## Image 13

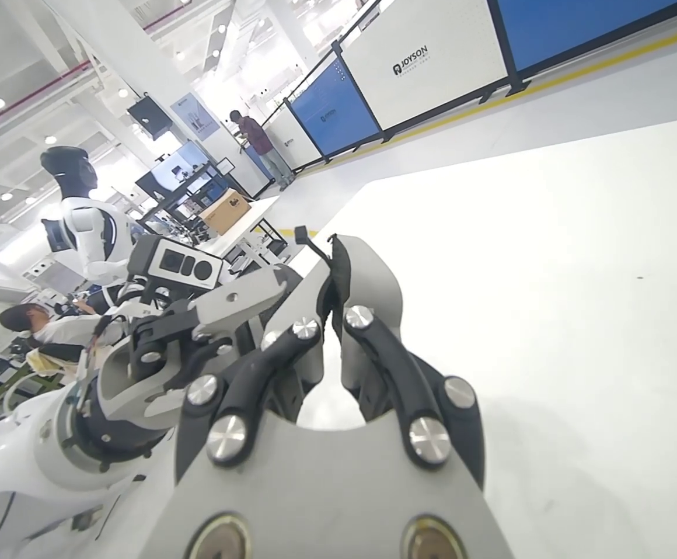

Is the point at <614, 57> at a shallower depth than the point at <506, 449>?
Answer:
nope
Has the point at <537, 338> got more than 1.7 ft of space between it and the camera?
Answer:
nope
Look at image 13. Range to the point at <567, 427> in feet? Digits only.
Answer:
0.6
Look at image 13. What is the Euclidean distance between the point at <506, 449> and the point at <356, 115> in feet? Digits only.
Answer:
11.0
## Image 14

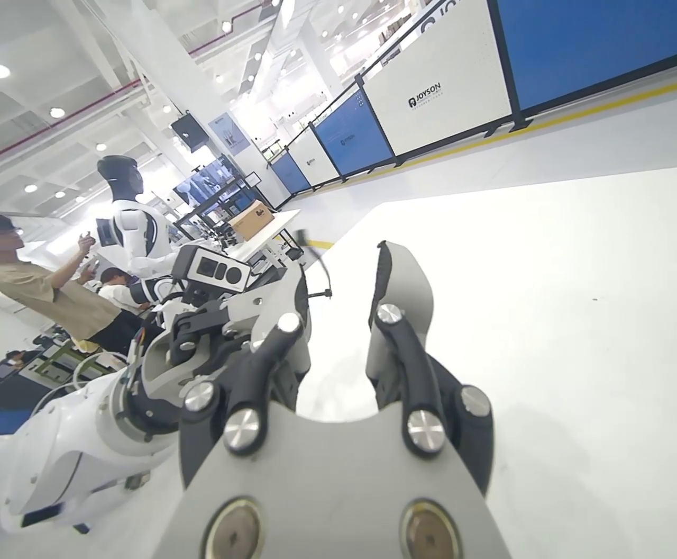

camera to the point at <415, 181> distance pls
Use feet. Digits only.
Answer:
7.6
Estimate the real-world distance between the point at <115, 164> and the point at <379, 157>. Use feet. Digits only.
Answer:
8.9
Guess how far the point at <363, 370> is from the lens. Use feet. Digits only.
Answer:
1.0
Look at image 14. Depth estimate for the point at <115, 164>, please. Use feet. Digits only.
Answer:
4.2
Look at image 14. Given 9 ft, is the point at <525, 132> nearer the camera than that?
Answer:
yep
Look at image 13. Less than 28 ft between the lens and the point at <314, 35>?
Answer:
yep
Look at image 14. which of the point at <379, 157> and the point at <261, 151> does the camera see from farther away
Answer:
point at <261, 151>
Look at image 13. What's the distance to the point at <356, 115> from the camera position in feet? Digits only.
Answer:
9.4
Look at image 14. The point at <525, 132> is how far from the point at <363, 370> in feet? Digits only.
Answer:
7.5
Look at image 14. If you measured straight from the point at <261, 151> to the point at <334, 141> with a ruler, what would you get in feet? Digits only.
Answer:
7.8
